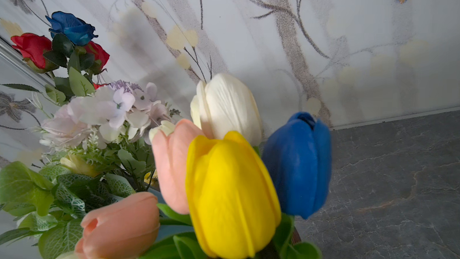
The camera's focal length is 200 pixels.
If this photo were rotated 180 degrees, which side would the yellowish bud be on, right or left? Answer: Right
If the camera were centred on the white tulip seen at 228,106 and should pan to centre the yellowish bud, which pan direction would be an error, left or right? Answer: Right
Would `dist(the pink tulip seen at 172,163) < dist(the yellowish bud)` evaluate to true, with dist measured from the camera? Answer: Yes
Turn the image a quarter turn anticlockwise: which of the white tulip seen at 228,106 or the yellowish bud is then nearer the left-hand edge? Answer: The white tulip
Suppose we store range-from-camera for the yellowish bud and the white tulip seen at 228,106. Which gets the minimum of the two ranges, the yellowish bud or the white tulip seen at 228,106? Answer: The white tulip
